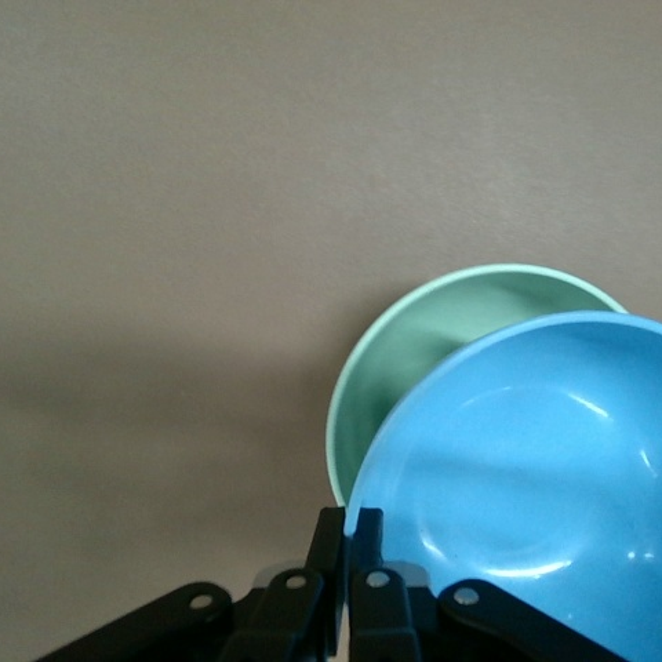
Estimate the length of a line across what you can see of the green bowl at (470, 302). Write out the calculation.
True size ≈ 10.5 cm
Opposite edges: (327, 433), (561, 271)
Apparent size = √((561 - 327)² + (433 - 271)²) = 285 px
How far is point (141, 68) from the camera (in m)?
0.227
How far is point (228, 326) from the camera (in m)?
0.244
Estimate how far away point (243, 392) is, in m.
0.248
